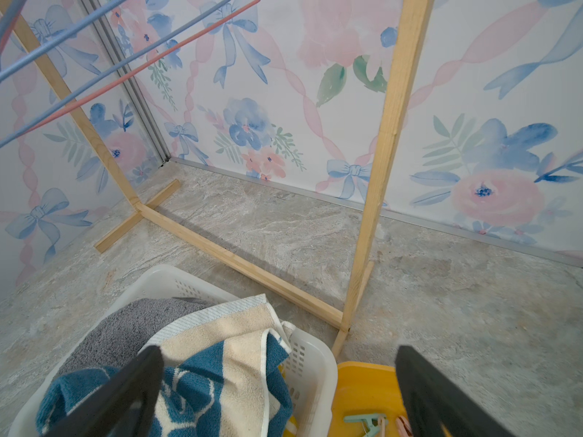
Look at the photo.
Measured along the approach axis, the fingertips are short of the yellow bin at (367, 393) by 15.4 centimeters.
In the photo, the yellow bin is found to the right of the gripper.
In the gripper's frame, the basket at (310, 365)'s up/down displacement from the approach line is 22.4 centimeters down.
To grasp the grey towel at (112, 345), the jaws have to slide left.
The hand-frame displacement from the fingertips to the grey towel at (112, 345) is 21.1 centimeters left, 17.7 centimeters down and 14.0 centimeters forward.
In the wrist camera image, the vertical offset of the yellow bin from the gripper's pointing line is 29.0 centimeters down.
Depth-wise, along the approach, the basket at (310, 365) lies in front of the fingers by 15.1 centimeters.
